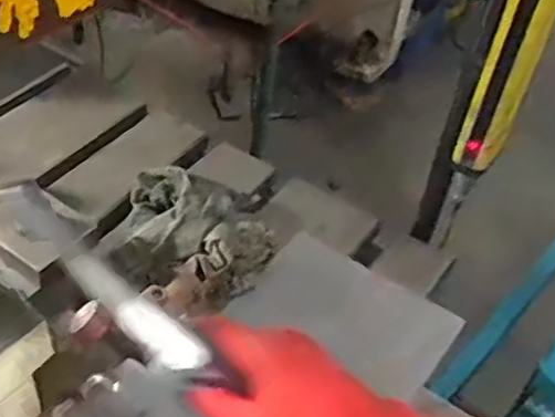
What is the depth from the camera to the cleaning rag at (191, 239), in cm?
75.9
